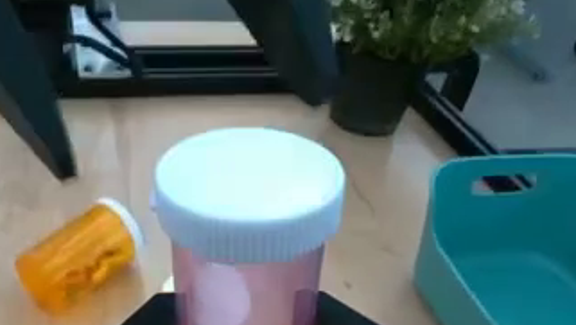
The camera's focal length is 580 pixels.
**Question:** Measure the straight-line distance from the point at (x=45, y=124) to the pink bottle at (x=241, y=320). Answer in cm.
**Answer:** Straight line: 5.4 cm.

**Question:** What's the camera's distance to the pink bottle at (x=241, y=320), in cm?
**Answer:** 8.0 cm, roughly.

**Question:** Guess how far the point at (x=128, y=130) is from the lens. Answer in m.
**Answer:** 0.496 m, roughly.

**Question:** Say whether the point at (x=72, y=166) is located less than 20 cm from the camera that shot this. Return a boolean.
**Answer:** True

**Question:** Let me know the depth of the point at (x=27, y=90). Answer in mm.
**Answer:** That's 104 mm.

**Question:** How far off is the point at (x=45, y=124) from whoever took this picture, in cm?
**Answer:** The depth is 10.4 cm.

